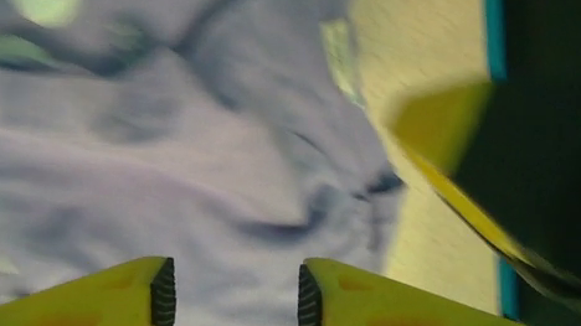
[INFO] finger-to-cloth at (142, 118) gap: 119 millimeters
